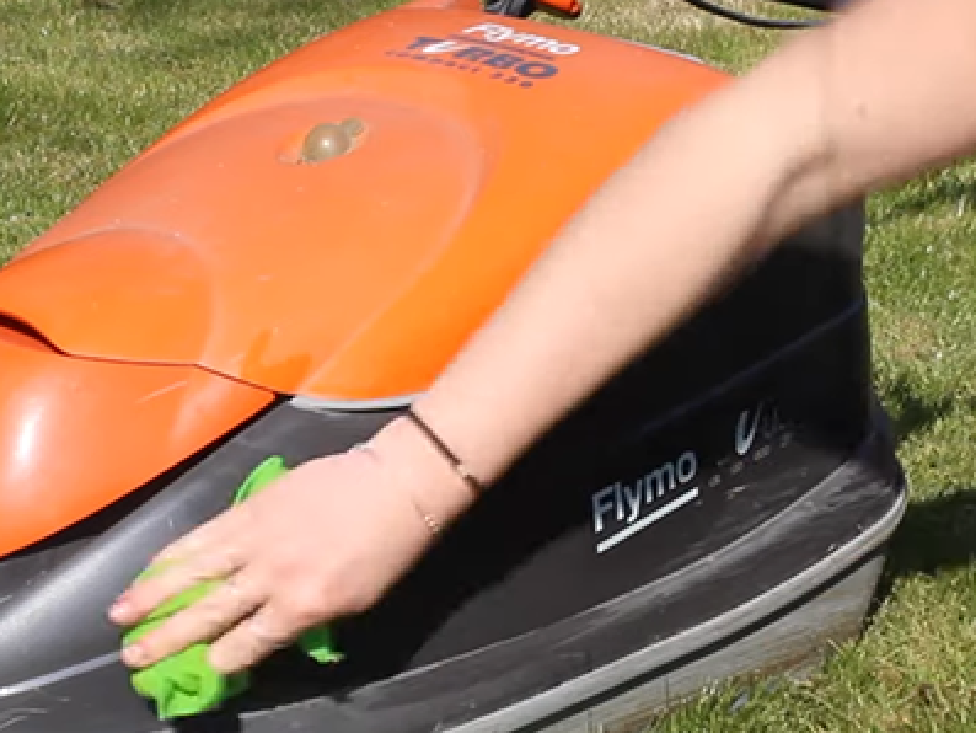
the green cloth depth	1.41 metres
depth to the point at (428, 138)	1.63 metres
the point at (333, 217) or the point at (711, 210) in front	The point at (711, 210)
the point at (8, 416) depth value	1.52 metres
